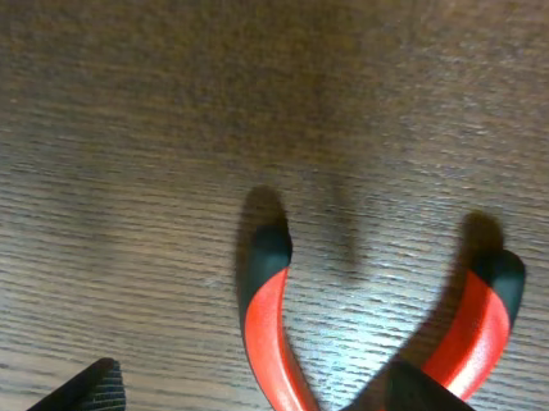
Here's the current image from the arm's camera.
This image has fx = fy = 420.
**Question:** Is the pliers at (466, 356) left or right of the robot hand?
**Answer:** Right.

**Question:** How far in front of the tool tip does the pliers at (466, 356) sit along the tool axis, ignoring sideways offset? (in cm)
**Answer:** 1.1 centimeters.

